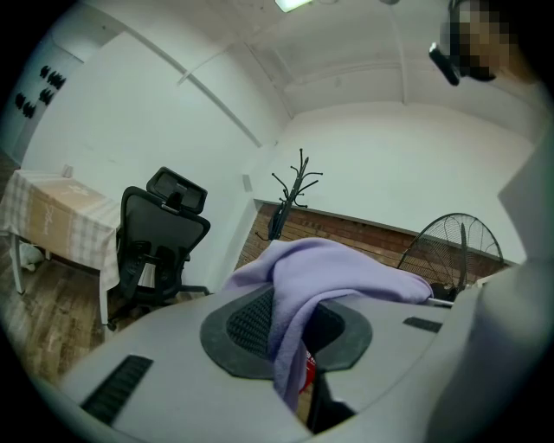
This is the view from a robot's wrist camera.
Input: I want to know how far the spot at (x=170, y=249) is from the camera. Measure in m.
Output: 0.66 m
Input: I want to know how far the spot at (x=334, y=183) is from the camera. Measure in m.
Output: 1.08 m
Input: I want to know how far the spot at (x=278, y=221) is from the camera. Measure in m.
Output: 0.89 m
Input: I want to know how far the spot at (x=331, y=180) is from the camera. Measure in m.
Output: 1.11 m
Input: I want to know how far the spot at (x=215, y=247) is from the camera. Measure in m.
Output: 1.47 m
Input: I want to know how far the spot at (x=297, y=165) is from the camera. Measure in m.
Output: 1.41 m
